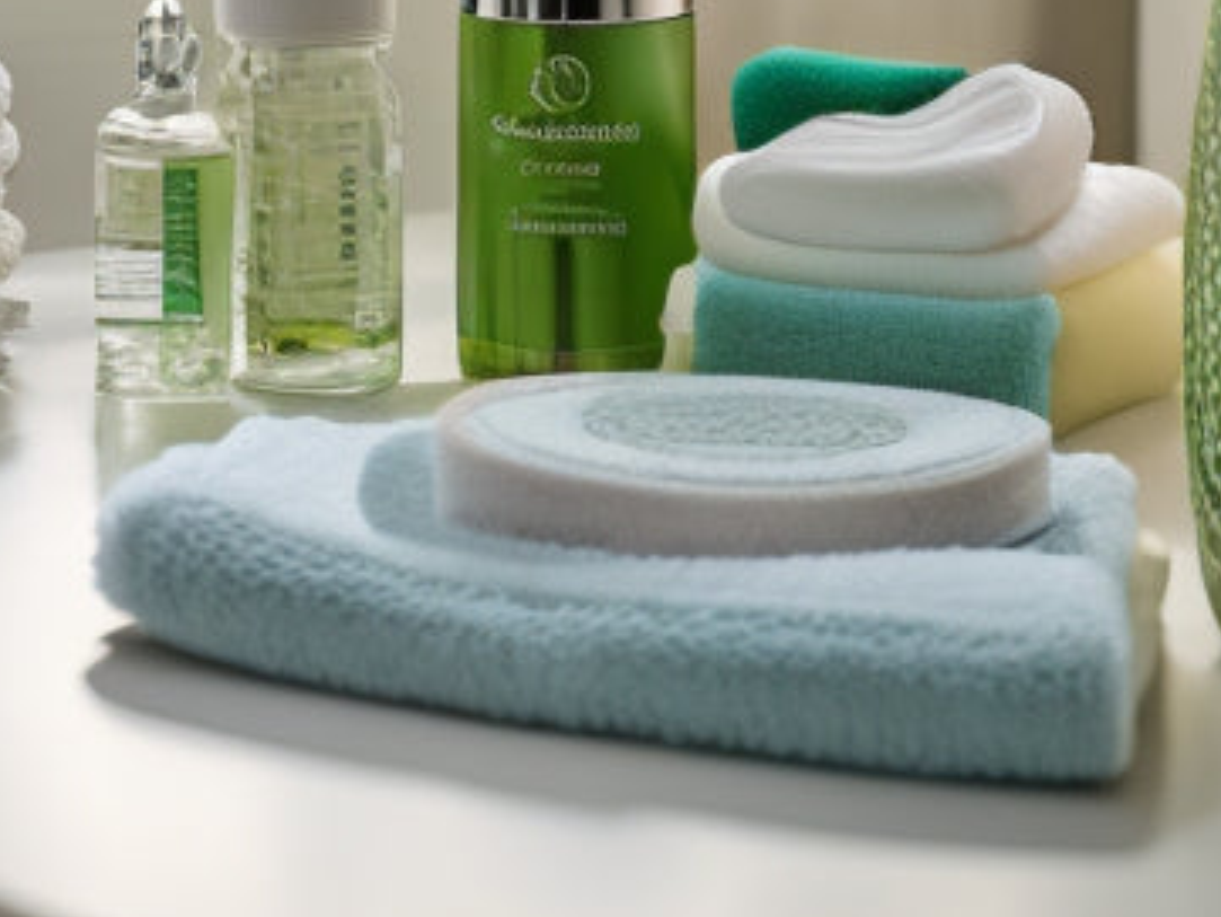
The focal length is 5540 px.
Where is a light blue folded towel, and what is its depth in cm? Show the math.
Pixel: (644, 624)
Endpoints: (106, 543), (1141, 675)
Size in the image = sqrt((1141 - 106)^2 + (675 - 543)^2) = 1043 px
Real size ≈ 22.1 cm
Depth = focal length * real size / size in the image = 5540 * 22.1 / 1043 = 117.4 cm
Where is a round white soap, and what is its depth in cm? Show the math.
Pixel: (735, 465)
Endpoints: (438, 458), (1046, 472)
Size in the image = sqrt((1046 - 438)^2 + (472 - 458)^2) = 608 px
Real size ≈ 13.4 cm
Depth = focal length * real size / size in the image = 5540 * 13.4 / 608 = 122.1 cm
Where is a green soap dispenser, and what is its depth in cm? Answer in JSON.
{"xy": [573, 103], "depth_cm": 141.3}
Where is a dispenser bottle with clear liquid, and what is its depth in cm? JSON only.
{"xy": [316, 52], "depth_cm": 144.0}
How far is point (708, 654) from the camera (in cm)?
115.3
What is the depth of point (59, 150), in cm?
165.2
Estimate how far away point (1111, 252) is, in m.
1.403
